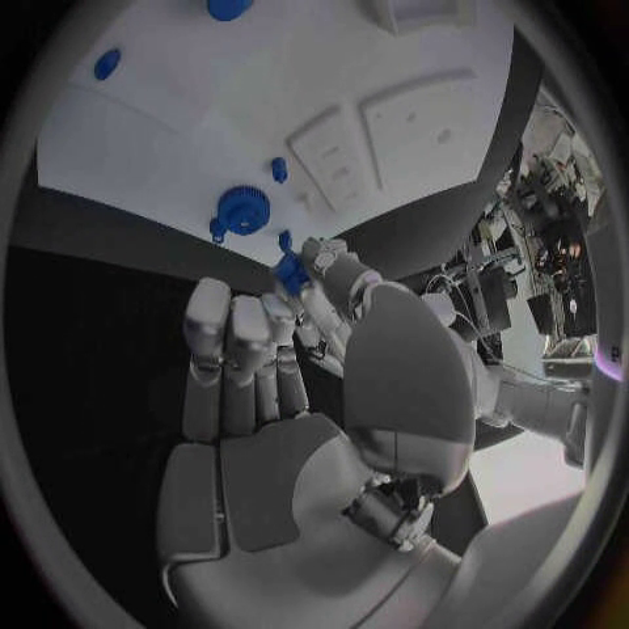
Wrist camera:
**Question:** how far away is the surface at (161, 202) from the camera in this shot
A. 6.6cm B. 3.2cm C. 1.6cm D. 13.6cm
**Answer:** D

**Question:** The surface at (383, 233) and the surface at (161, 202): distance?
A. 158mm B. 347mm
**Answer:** B

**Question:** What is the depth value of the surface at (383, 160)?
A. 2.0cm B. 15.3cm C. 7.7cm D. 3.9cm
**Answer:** B

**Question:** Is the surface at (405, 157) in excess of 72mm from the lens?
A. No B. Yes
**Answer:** B

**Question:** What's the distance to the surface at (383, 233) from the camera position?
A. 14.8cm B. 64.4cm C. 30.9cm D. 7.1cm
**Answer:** C

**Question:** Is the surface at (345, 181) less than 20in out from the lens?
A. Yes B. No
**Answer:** A

